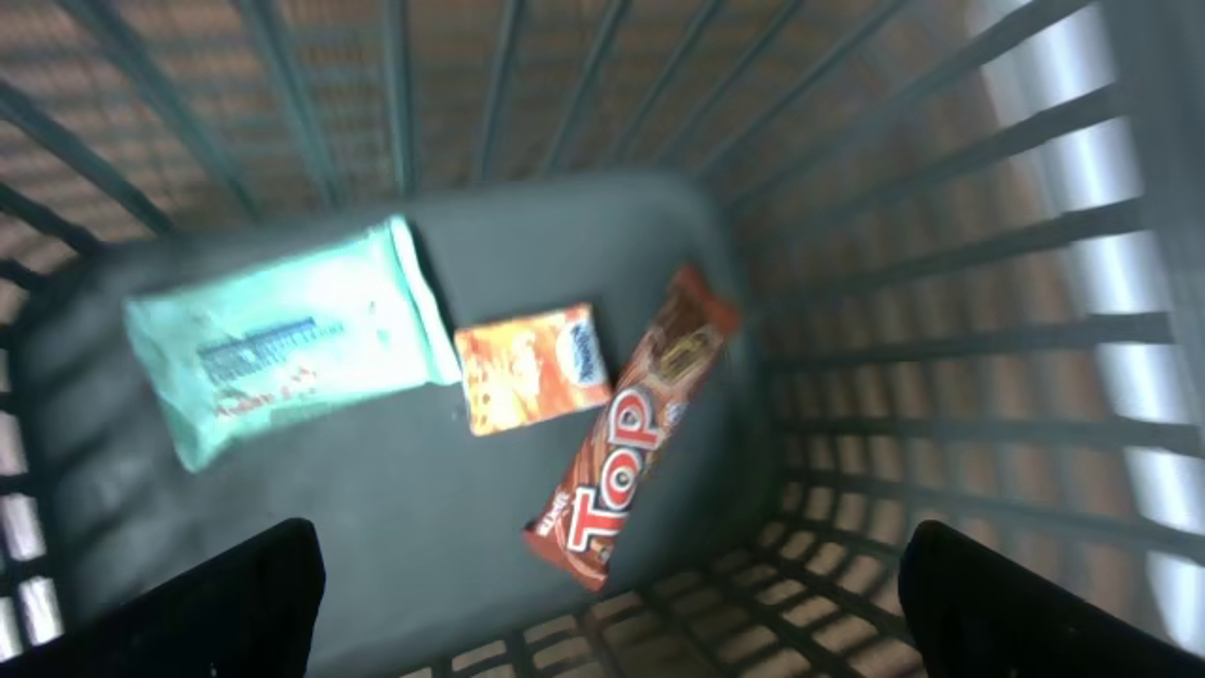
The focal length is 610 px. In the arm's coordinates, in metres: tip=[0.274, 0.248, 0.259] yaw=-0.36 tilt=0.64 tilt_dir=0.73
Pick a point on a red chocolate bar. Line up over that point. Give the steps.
Red chocolate bar: at (631, 432)
Going straight down, the gripper lands at: (455, 448)
Gap right in the picture ≈ 0.093 m
Gap up in the picture ≈ 0.009 m
Picture right, in the arm's axes = (cos(yaw), sin(yaw)) = (cos(-0.36), sin(-0.36)) = (0.936, -0.352)
Picture up, in the arm's axes = (-sin(yaw), cos(yaw)) = (0.352, 0.936)
Move = gap right × picture right + gap up × picture up = 0.093 × (0.936, -0.352) + 0.009 × (0.352, 0.936) = (0.090, -0.024) m
Target = tip + move = (0.274, 0.248) + (0.090, -0.024) = (0.364, 0.224) m
Distance to move = √(0.090² + (-0.024)²) = 0.093 m
Lined up already (within 0.02 m)? 0.093 ≥ 0.02, so no
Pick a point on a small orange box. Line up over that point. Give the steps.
Small orange box: at (533, 370)
Going straight down, the gripper lands at: (455, 448)
Gap right in the picture ≈ 0.035 m
Gap up in the picture ≈ 0.041 m
Picture right, in the arm's axes = (cos(yaw), sin(yaw)) = (cos(-0.36), sin(-0.36)) = (0.936, -0.352)
Picture up, in the arm's axes = (-sin(yaw), cos(yaw)) = (0.352, 0.936)
Move = gap right × picture right + gap up × picture up = 0.035 × (0.936, -0.352) + 0.041 × (0.352, 0.936) = (0.047, 0.026) m
Target = tip + move = (0.274, 0.248) + (0.047, 0.026) = (0.321, 0.274) m
Distance to move = √(0.047² + 0.026²) = 0.054 m
Lined up already (within 0.02 m)? 0.054 ≥ 0.02, so no
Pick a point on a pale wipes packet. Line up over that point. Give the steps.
Pale wipes packet: at (283, 358)
Going straight down, the gripper lands at: (455, 448)
Gap right in the picture ≈ -0.082 m
Gap up in the picture ≈ 0.044 m
Picture right, in the arm's axes = (cos(yaw), sin(yaw)) = (cos(-0.36), sin(-0.36)) = (0.936, -0.352)
Picture up, in the arm's axes = (-sin(yaw), cos(yaw)) = (0.352, 0.936)
Move = gap right × picture right + gap up × picture up = -0.082 × (0.936, -0.352) + 0.044 × (0.352, 0.936) = (-0.061, 0.070) m
Target = tip + move = (0.274, 0.248) + (-0.061, 0.070) = (0.213, 0.318) m
Distance to move = √((-0.061)² + 0.070²) = 0.093 m
Lined up already (within 0.02 m)? 0.093 ≥ 0.02, so no
